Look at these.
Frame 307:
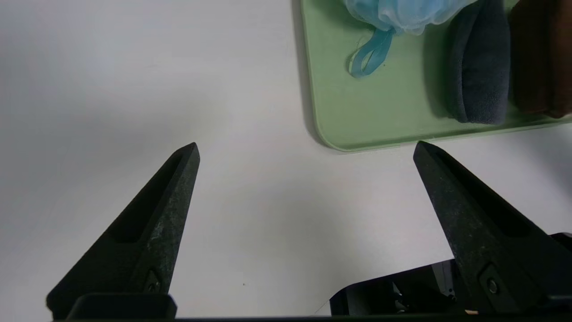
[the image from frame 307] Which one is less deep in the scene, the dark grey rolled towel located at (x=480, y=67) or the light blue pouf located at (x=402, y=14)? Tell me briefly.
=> The light blue pouf, by the look of it.
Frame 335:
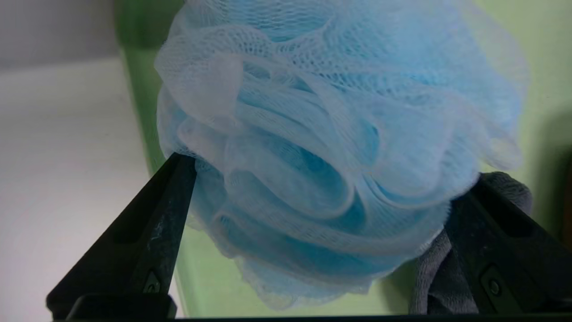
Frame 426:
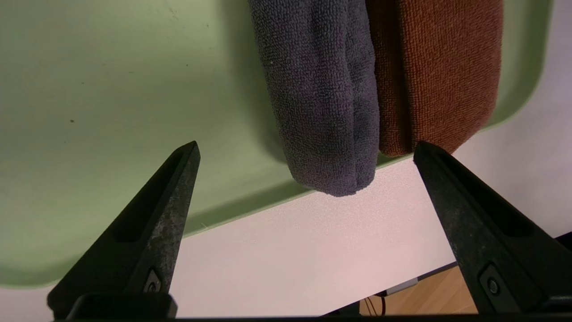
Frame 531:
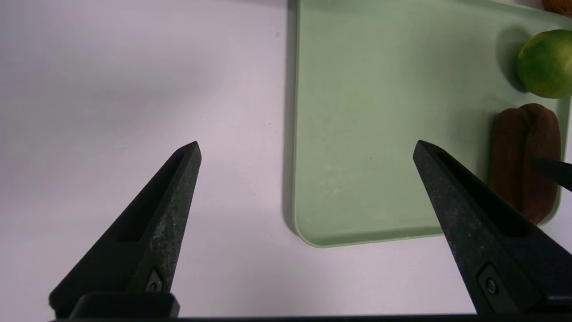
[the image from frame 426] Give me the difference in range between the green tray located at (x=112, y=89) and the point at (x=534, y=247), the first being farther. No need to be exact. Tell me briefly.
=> The green tray located at (x=112, y=89) is 80 mm farther back.
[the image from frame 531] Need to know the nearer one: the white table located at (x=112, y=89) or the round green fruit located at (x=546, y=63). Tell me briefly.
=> It looks like the white table is nearer.
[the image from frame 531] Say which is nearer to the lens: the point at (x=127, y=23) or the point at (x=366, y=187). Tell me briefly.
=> The point at (x=127, y=23) is nearer.
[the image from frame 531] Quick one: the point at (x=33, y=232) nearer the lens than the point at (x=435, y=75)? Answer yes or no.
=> Yes.
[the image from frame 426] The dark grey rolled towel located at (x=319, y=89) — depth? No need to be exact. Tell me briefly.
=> Close to 125 mm.
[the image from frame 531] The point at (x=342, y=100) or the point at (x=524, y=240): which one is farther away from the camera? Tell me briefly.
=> The point at (x=342, y=100) is the more distant one.
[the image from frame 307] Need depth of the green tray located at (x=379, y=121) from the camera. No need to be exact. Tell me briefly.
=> About 307 mm.
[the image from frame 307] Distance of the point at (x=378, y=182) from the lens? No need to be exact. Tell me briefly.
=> About 310 mm.
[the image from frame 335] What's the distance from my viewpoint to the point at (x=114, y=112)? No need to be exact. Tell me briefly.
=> 169 mm, roughly.
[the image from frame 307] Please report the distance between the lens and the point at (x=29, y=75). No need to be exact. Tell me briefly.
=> Around 239 mm.
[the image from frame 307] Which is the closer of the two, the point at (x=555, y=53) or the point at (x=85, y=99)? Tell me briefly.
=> The closer one is the point at (x=85, y=99).
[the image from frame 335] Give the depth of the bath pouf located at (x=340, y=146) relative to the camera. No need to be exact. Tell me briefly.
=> Looks like 81 mm.
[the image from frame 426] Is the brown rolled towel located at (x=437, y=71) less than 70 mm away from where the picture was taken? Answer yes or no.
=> No.
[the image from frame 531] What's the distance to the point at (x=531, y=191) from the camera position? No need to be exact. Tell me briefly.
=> Looks like 307 mm.
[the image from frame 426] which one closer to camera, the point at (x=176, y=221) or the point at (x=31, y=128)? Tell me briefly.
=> It looks like the point at (x=176, y=221) is nearer.
